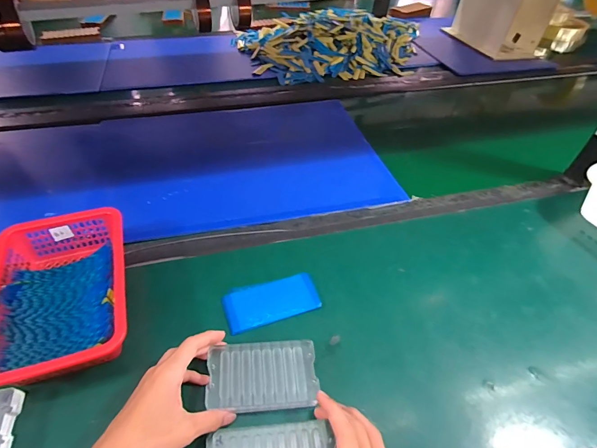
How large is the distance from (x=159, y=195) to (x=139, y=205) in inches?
1.51

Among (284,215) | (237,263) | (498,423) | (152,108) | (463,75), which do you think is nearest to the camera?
(498,423)

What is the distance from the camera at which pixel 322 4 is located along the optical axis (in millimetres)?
1447

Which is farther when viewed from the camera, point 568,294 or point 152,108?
point 152,108

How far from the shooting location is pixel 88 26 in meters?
1.094

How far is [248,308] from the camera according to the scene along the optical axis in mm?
461

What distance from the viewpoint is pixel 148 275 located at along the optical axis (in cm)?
47.8

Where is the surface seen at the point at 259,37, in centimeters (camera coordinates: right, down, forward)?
(-12.6, -58.5, 109.1)

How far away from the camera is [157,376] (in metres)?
0.321

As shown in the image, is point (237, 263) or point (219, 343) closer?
point (219, 343)

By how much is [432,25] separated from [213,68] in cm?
82.3

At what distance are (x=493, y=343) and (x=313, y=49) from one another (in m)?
0.896

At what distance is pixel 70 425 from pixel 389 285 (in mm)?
422

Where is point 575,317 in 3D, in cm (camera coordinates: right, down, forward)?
(37.3, 12.7, 50.5)

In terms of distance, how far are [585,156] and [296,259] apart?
0.574m

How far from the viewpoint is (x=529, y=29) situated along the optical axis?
1.174m

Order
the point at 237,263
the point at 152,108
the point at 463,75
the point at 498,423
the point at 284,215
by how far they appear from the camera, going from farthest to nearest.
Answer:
the point at 463,75
the point at 152,108
the point at 284,215
the point at 237,263
the point at 498,423

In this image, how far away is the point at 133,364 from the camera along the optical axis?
40.5 cm

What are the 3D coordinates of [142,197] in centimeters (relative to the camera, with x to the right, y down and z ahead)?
(-27.0, -4.5, 58.7)

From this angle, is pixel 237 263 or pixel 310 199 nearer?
pixel 237 263

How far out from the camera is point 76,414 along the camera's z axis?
368mm

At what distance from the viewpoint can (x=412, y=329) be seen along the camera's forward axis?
0.468 m

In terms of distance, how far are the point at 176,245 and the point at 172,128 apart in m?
0.353
